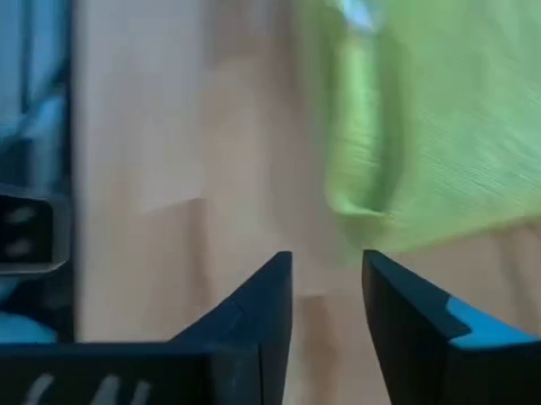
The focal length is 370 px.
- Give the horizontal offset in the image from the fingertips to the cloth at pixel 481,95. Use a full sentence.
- Compared with the fingertips, the cloth at pixel 481,95 sits off to the side by 64 millimetres right.
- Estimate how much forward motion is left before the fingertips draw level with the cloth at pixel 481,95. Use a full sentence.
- The forward distance from the fingertips along the approach axis to the cloth at pixel 481,95 is 54 millimetres.
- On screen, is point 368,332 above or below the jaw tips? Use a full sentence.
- Point 368,332 appears below the jaw tips in the picture.
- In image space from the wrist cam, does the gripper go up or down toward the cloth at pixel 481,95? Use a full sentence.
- To point right at the cloth at pixel 481,95, the image-frame shift for the gripper is up.
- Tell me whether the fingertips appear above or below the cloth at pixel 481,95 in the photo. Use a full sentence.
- The fingertips appear below the cloth at pixel 481,95 in the photo.
